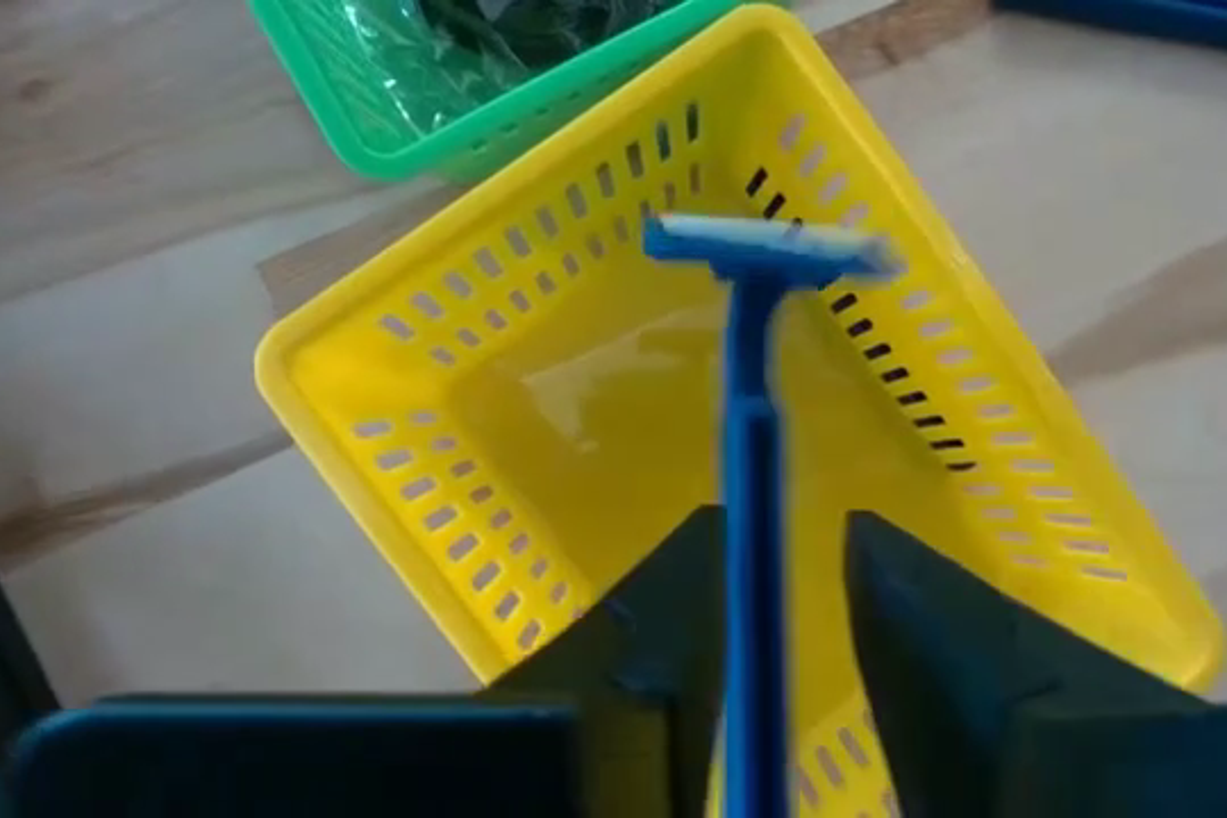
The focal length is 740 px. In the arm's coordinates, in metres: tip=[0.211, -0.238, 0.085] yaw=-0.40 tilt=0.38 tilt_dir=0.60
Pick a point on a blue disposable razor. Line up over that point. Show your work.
Blue disposable razor: pixel (750, 389)
Spot straight below the gripper: (782, 543)
Error right in the picture ≈ -0.005 m
Error up in the picture ≈ 0.023 m
Picture right, in the arm's axes = (cos(yaw), sin(yaw)) = (cos(-0.40), sin(-0.40)) = (0.921, -0.389)
Picture up, in the arm's axes = (-sin(yaw), cos(yaw)) = (0.389, 0.921)
Move = error right * picture right + error up * picture up = -0.005 * (0.921, -0.389) + 0.023 * (0.389, 0.921) = (0.004, 0.023) m
New position = tip + move = (0.211, -0.238) + (0.004, 0.023) = (0.215, -0.215) m
Distance to move = sqrt(0.004^2 + 0.023^2) = 0.023 m
Lined up before the move (within 0.02 m)? 0.023 >= 0.02, so no
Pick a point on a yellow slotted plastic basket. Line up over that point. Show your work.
Yellow slotted plastic basket: pixel (551, 410)
Spot straight below the gripper: (782, 543)
Error right in the picture ≈ -0.035 m
Error up in the picture ≈ 0.018 m
Picture right, in the arm's axes = (cos(yaw), sin(yaw)) = (cos(-0.40), sin(-0.40)) = (0.921, -0.389)
Picture up, in the arm's axes = (-sin(yaw), cos(yaw)) = (0.389, 0.921)
Move = error right * picture right + error up * picture up = -0.035 * (0.921, -0.389) + 0.018 * (0.389, 0.921) = (-0.025, 0.030) m
New position = tip + move = (0.211, -0.238) + (-0.025, 0.030) = (0.186, -0.208) m
Distance to move = sqrt((-0.025)^2 + 0.030^2) = 0.039 m
Lined up before the move (within 0.02 m)? 0.039 >= 0.02, so no
